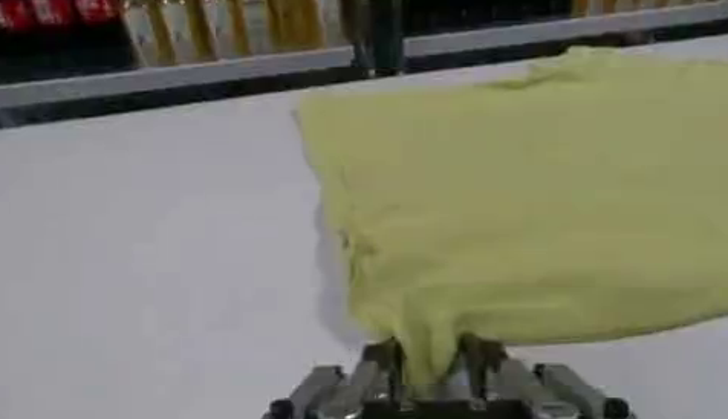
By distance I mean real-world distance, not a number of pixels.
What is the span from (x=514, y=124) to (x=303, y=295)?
0.829ft

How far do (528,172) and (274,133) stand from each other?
22.5 cm

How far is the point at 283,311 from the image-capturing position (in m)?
0.257

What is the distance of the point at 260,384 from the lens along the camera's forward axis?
0.217 meters

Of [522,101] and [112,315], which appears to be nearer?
[112,315]

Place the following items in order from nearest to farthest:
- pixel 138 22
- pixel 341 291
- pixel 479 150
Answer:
pixel 341 291 < pixel 479 150 < pixel 138 22

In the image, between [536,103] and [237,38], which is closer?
[536,103]

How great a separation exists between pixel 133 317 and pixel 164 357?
0.039m

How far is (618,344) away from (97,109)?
3.935ft

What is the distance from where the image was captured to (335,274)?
27.7cm

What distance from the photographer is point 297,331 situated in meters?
0.243

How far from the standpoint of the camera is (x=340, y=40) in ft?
3.464

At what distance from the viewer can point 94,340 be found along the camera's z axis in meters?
0.255

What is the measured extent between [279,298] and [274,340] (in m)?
0.030

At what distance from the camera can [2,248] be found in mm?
337

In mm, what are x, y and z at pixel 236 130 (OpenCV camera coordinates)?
(-115, -71, 472)

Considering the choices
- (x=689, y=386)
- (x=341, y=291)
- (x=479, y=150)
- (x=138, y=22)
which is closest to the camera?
(x=689, y=386)

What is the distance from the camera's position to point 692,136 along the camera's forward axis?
0.372 m

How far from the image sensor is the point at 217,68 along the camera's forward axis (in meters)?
1.038

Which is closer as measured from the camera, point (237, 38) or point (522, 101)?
point (522, 101)

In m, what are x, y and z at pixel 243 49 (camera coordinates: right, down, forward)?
(-0.238, -0.318, 1.044)

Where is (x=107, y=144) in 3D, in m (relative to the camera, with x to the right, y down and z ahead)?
(-0.228, -0.057, 0.471)

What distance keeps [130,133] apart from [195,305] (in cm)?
28.1
